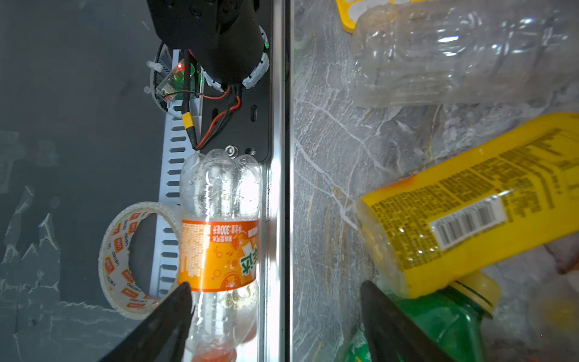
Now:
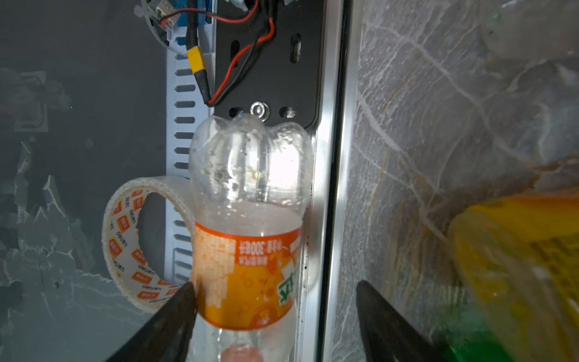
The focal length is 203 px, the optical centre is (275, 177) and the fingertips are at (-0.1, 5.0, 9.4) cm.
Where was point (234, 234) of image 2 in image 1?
[210, 221]
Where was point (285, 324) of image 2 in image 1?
[247, 293]
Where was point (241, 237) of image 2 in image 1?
[214, 222]
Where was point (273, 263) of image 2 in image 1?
[236, 241]
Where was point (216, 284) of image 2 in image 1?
[196, 259]
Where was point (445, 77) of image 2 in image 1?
[342, 128]
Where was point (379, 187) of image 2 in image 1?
[313, 197]
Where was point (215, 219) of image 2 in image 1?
[197, 214]
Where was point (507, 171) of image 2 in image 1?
[384, 180]
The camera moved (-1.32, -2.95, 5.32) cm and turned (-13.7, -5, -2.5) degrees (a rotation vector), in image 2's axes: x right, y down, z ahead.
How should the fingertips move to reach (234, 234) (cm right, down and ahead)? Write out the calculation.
Match in image 1: (210, 221)
Lens distortion: small
Corrected for the turn = (210, 221) rotated by (13.7, 5, 2.5) degrees = (230, 169)
Disparity in y = 169 − 234 = -65 px
Pixels from centre = 169 − 177 = -8 px
Depth = (focal length × move down − pixels from centre × move ahead) / disparity = (203 × (-2.95) − (-8) × 5.32) / (-65) = (-598.85 − (-42.56)) / (-65) = -556.29 / (-65) = 8.6 cm
Right of the camera = (x − centre x) × depth / focal length = (234 − 275) × 8.6 / 203 = -1.7 cm
Down from the camera = (y − centre y) × depth / focal length = (234 − 177) × 8.6 / 203 = 2.4 cm
Offset = (right, down, depth) − fingertips = (-1.7, 2.4, 8.6) − (-0.1, 5.0, 9.4) = (-1.6, -2.6, -0.8) cm
Between the fingers? no
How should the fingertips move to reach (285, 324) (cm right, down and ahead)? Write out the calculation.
Match in image 1: (247, 293)
Lens distortion: small
Corrected for the turn = (247, 293) rotated by (13.7, 5, 2.5) degrees = (263, 234)
Disparity in y = 234 − 324 = -90 px
Pixels from centre = 234 − 177 = 57 px
Depth = (focal length × move down − pixels from centre × move ahead) / disparity = (203 × (-2.95) − 57 × 5.32) / (-90) = (-598.85 − 303.24) / (-90) = -902.09 / (-90) = 10.0 cm
Right of the camera ≈ 0.5 cm
Down from the camera ≈ 6.8 cm
Offset = (right, down, depth) − fingertips = (0.5, 6.8, 10.0) − (-0.1, 5.0, 9.4) = (0.6, 1.8, 0.6) cm
Between the fingers? no
